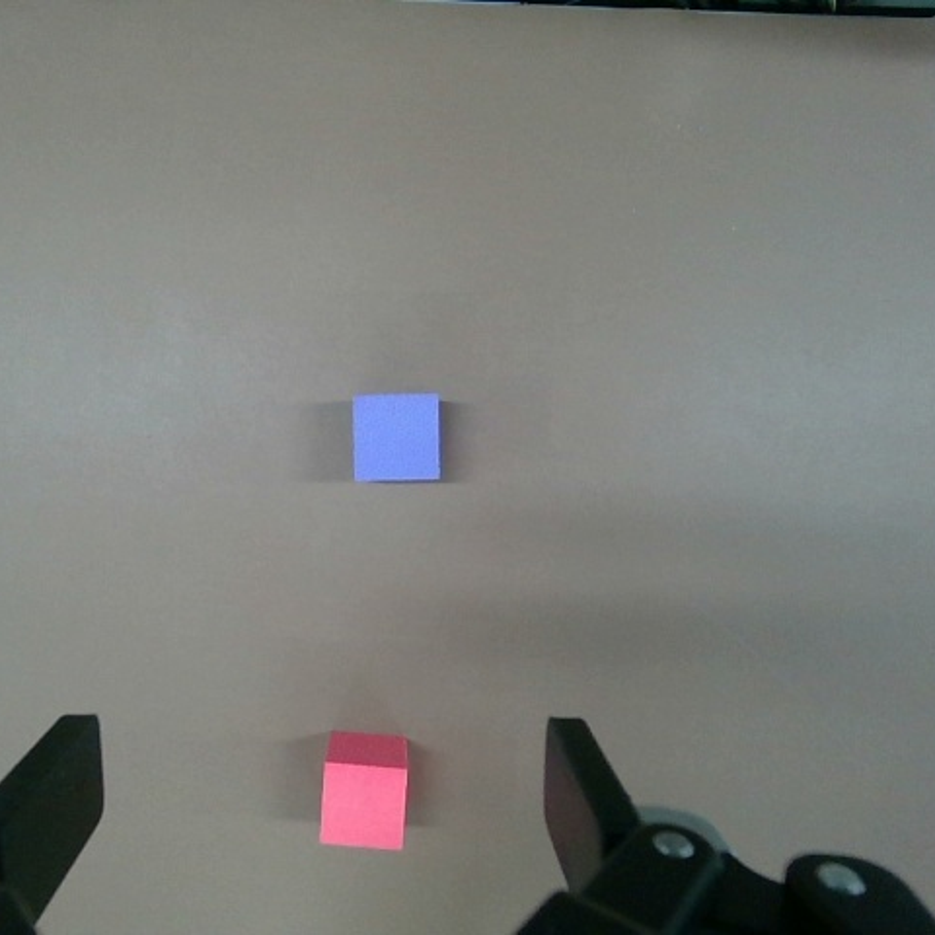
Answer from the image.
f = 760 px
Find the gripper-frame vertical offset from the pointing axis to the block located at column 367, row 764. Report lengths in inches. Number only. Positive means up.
-7.2
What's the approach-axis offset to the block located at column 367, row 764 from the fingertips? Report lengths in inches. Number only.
14.7
